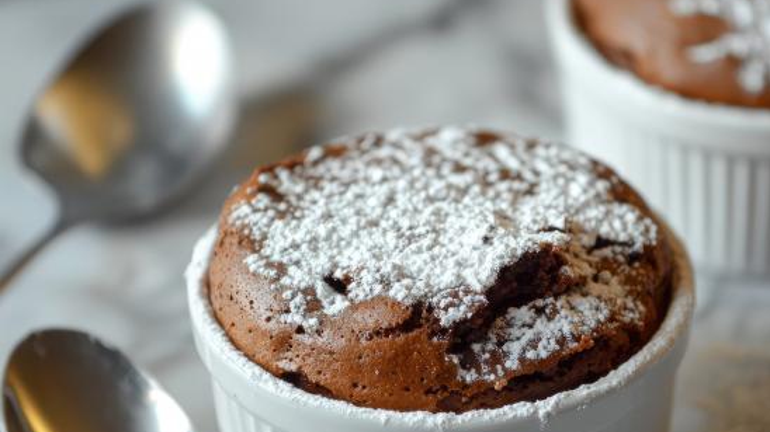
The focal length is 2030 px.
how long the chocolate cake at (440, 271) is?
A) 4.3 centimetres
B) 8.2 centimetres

B

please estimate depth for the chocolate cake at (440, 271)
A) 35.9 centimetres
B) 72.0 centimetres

A

